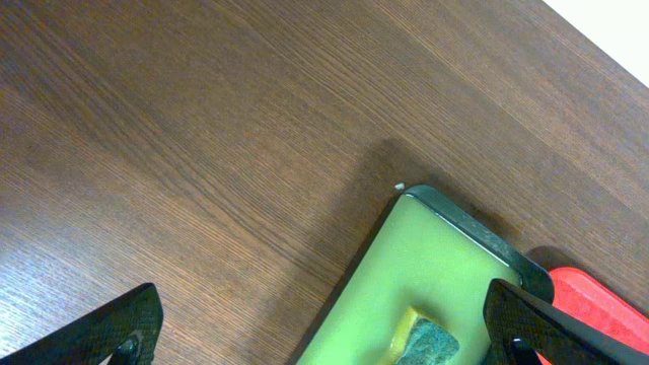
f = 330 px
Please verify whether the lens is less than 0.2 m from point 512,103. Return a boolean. False
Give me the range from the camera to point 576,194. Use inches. 15.0 in
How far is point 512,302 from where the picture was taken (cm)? 8.2 cm
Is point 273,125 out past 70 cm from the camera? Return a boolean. False
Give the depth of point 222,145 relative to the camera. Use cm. 31.4 cm
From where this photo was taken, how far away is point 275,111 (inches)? 12.8 in
